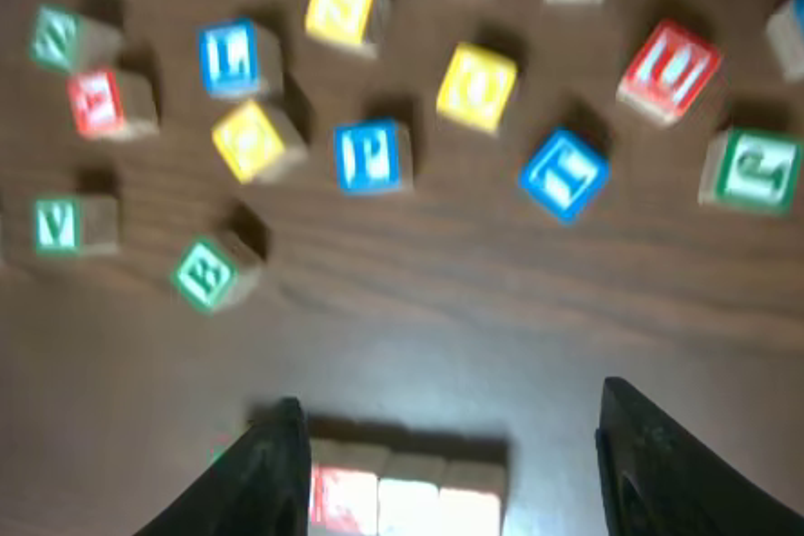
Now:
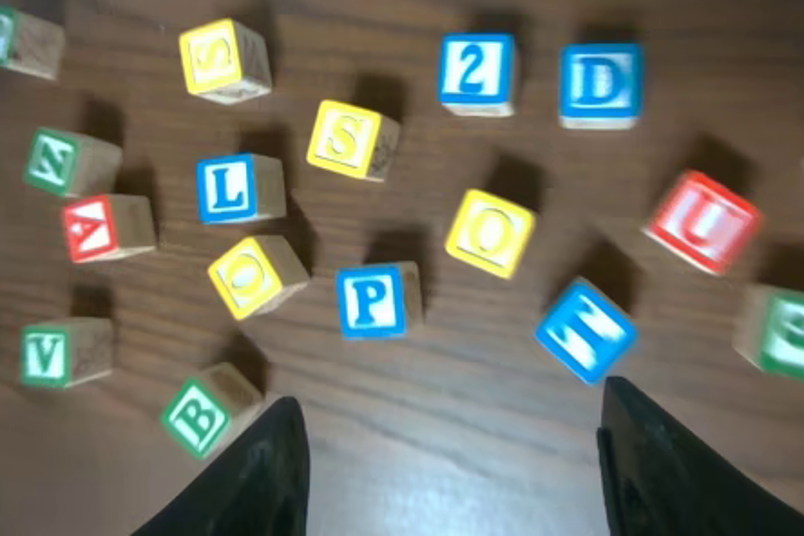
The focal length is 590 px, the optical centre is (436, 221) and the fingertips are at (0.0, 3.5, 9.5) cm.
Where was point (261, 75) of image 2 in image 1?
out of view
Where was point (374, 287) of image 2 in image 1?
[370, 142]
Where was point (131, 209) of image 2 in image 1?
[134, 86]
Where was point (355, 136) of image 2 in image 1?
[351, 1]
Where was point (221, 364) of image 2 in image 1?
[224, 231]
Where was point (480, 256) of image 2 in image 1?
[469, 110]
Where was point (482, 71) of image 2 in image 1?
out of view
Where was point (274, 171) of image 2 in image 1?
[272, 47]
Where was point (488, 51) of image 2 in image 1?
out of view
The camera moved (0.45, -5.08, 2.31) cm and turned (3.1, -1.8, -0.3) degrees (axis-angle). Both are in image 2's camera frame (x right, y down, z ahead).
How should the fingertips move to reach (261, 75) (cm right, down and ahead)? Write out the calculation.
Same point in image 1: out of view, so can't triangulate
Depth ≈ 29.2 cm
Right of the camera = (x - centre x) × depth / focal length = (261 - 436) × 29.2 / 590 = -8.7 cm
Down from the camera = (y - centre y) × depth / focal length = (75 - 221) × 29.2 / 590 = -7.2 cm
From the fingertips = (right, down, depth) - fingertips = (-8.7, -7.2, 29.2) - (0.0, 3.5, 9.5) = (-8.7, -10.7, 19.7) cm
Would closing now pinch that exact spot? no
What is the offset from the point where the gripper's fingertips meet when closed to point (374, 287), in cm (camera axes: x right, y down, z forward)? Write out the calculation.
Same point in image 1: (370, 142)
Lens distortion: small
Corrected for the turn = (370, 142) rotated by (-3.1, 1.8, 0.3) degrees = (389, 174)
Parallax in y = 174 - 287 = -113 px
Pixels from centre = 174 - 221 = -47 px
Depth = (focal length × move down - pixels from centre × move ahead) / parallax = (590 × (-5.08) - (-47) × 2.31) / (-113) = (-2997.2 - (-108.57)) / (-113) = -2888.63 / (-113) = 25.6 cm
Right of the camera = (x - centre x) × depth / focal length = (374 - 436) × 25.6 / 590 = -2.7 cm
Down from the camera = (y - centre y) × depth / focal length = (287 - 221) × 25.6 / 590 = 2.9 cm
From the fingertips = (right, down, depth) - fingertips = (-2.7, 2.9, 25.6) - (0.0, 3.5, 9.5) = (-2.7, -0.6, 16.1) cm
Would closing now pinch that exact spot? no
